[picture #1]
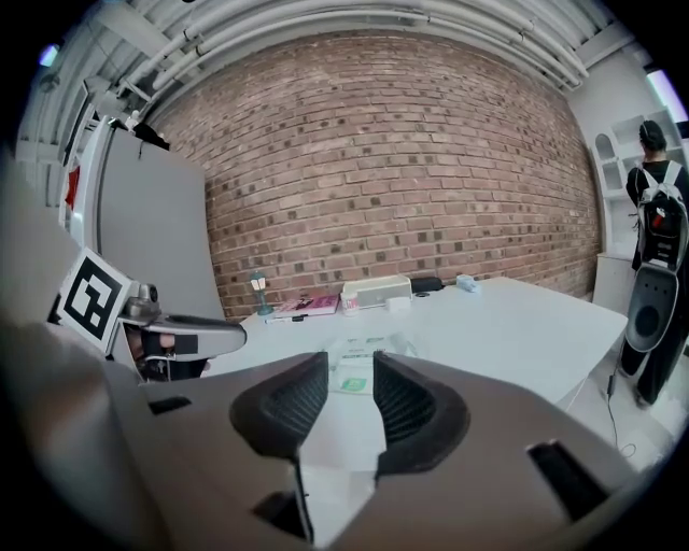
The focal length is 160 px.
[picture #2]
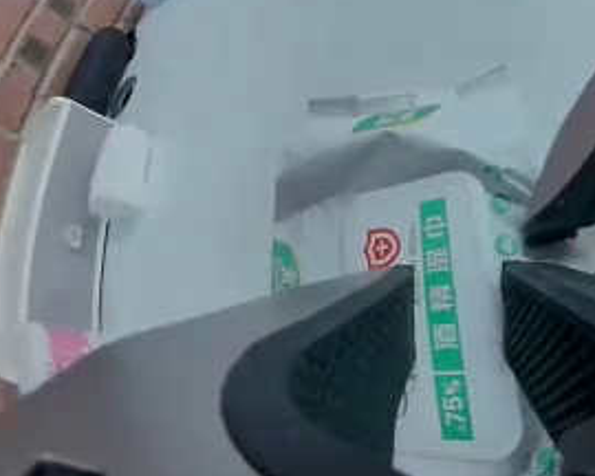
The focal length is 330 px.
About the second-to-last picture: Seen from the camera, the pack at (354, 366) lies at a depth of two hundred thirty-two millimetres.
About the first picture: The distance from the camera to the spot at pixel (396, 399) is seventy-four millimetres.
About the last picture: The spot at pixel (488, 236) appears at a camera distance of ninety-six millimetres.
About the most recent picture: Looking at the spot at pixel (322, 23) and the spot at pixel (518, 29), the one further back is the spot at pixel (322, 23).
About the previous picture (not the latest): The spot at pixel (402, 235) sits six hundred fifty-nine millimetres from the camera.
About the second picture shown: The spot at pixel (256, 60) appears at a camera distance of two hundred fifty-five millimetres.
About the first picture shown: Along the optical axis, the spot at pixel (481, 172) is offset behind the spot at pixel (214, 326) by four hundred fifty-four millimetres.
